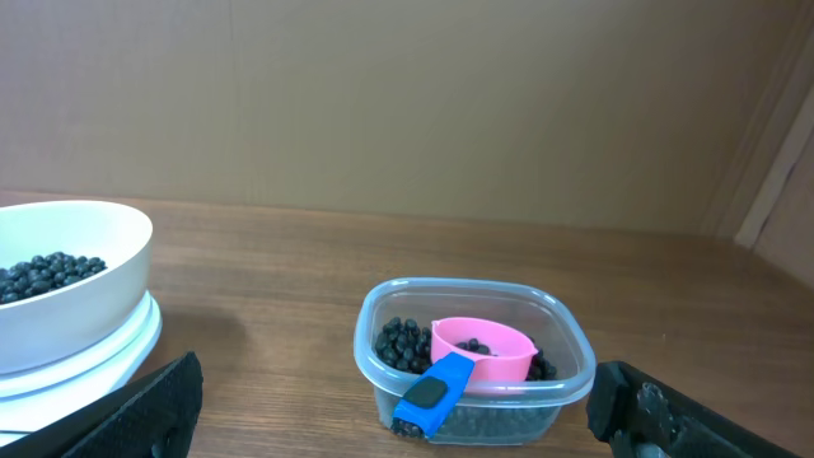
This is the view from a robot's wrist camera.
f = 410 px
**Along the line the hand is pointing, how far ahead of the fingertips does the pink scoop lie?
A. 31.8 centimeters
B. 20.5 centimeters
C. 8.5 centimeters
D. 13.2 centimeters**
D.

**How far from the tips of my gripper is the scale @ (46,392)?
A. 62.7 centimeters
B. 30.5 centimeters**
B.

**Does the end effector have to travel left to line up with the pink scoop?
A. No
B. Yes**
A.

**Determine the axial distance between the fingertips and the white bowl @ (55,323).
A. 13.4 centimeters
B. 48.0 centimeters
C. 31.3 centimeters
D. 20.5 centimeters**
A.

**Tell me the sideways offset of the white bowl relative to the end effector.
A. left by 21.8 centimeters
B. right by 21.8 centimeters**
A.

